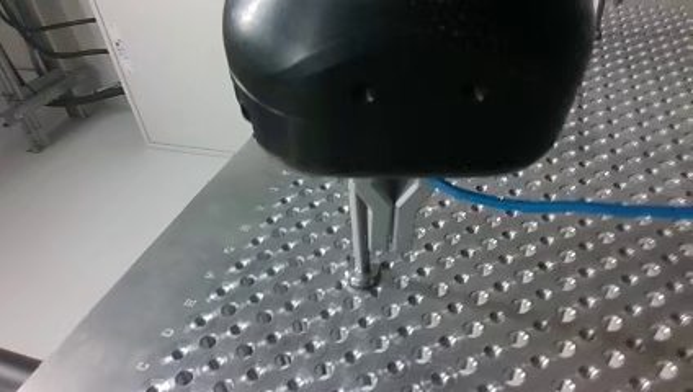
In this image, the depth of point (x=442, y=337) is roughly 0.23 m.
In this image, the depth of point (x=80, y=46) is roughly 1.78 m.
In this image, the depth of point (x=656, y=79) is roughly 0.41 m.
